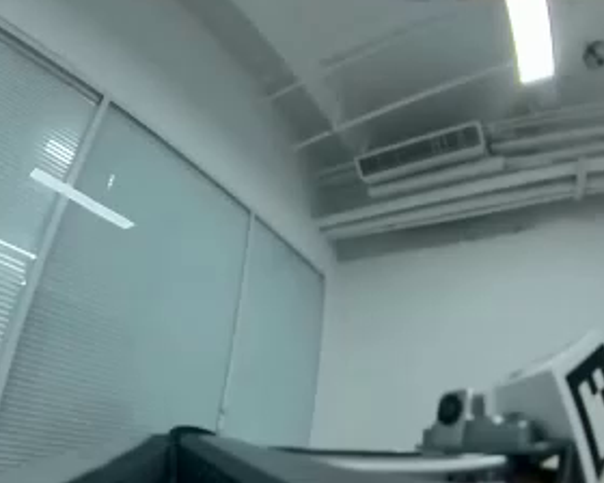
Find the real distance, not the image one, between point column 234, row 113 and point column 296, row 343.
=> ~181.3 cm
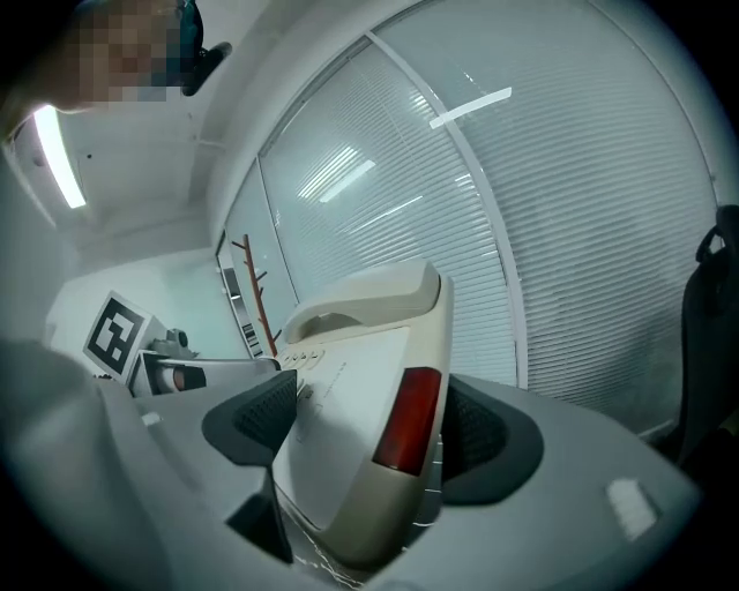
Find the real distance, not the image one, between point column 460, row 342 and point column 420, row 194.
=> ~59.9 cm
